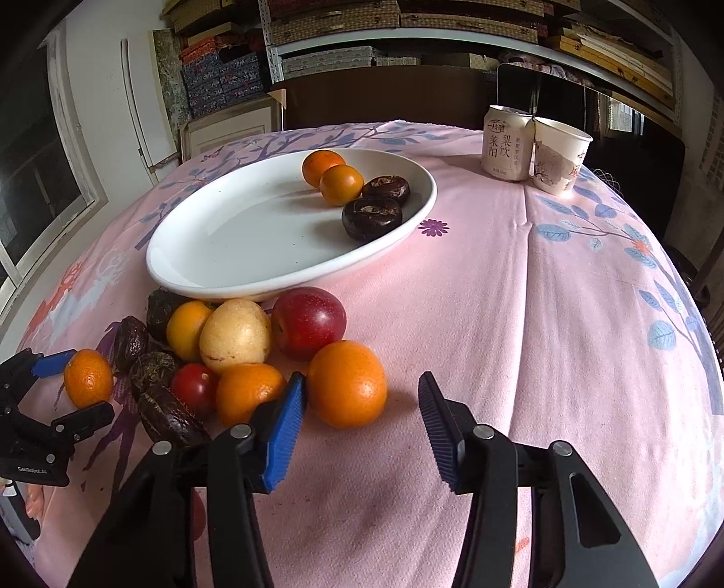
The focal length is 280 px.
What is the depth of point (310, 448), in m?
0.116
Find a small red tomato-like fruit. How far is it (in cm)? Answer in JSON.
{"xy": [193, 385], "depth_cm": 11.3}
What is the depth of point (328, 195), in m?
0.228
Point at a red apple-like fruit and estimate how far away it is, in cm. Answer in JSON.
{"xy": [309, 323], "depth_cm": 12.8}
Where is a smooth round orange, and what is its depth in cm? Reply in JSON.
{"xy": [346, 383], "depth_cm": 10.7}
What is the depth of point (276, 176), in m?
0.297
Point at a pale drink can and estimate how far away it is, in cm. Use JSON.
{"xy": [506, 143], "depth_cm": 24.7}
